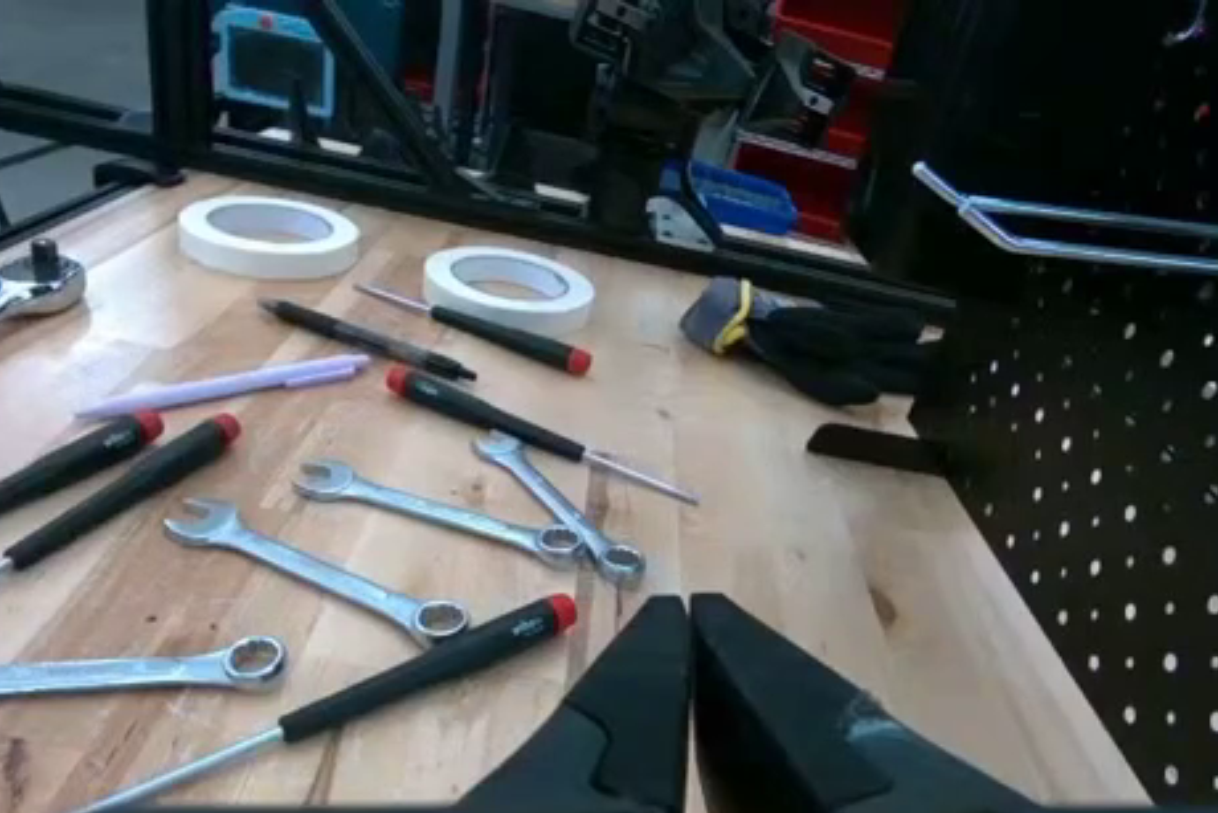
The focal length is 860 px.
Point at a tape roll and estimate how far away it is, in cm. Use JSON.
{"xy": [229, 226], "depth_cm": 58.7}
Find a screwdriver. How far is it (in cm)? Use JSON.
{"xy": [128, 435], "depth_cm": 35.2}
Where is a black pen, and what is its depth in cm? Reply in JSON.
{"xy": [345, 332], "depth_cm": 48.4}
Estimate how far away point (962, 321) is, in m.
0.467
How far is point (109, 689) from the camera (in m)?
0.259
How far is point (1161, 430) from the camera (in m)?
0.315
